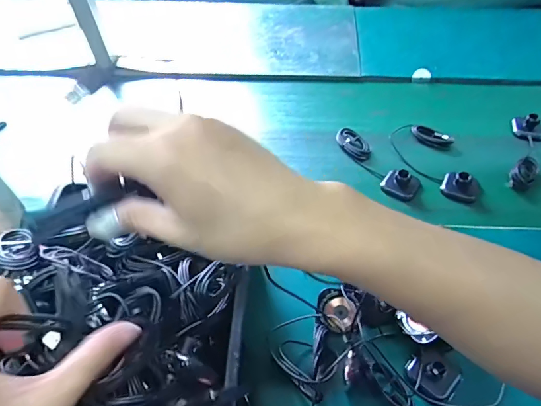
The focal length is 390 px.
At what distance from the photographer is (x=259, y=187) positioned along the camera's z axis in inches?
7.63

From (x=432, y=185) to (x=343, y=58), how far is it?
15.69 inches

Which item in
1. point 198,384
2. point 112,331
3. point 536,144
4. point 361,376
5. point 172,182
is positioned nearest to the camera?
point 172,182

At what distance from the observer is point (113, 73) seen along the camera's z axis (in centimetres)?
89.9

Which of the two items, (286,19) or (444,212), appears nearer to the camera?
(444,212)

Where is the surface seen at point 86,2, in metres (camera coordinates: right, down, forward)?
(-0.354, -0.388, 0.804)

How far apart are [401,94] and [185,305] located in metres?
0.630

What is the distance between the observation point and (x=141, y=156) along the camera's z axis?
18.5 centimetres

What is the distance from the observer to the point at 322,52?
0.924 meters

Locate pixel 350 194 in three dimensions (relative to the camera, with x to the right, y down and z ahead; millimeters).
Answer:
(44, -5, 214)

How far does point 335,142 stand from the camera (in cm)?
73.1

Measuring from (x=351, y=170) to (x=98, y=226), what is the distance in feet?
1.755

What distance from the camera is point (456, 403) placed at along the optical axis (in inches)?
16.99

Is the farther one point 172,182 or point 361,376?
point 361,376

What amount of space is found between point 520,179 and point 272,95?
49.5cm

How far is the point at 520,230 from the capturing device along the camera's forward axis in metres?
0.567

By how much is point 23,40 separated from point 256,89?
0.627 metres

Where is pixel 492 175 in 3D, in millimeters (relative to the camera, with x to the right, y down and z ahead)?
(420, -52, 721)

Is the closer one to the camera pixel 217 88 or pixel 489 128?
pixel 489 128

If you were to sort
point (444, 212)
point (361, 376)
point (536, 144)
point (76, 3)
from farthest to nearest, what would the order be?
1. point (76, 3)
2. point (536, 144)
3. point (444, 212)
4. point (361, 376)

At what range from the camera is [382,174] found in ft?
2.238

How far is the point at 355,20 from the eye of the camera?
1.023 m

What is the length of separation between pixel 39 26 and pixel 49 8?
6.3cm
